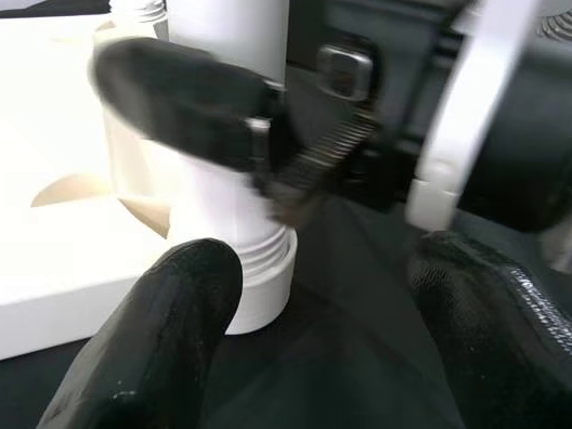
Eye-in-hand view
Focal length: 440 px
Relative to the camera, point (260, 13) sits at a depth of 13.5cm.
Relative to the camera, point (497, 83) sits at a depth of 9.7cm.
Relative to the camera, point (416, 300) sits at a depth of 9.6cm.
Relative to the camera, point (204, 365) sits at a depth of 7.7cm.
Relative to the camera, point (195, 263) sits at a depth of 8.2cm.
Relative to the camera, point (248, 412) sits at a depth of 17.0cm.
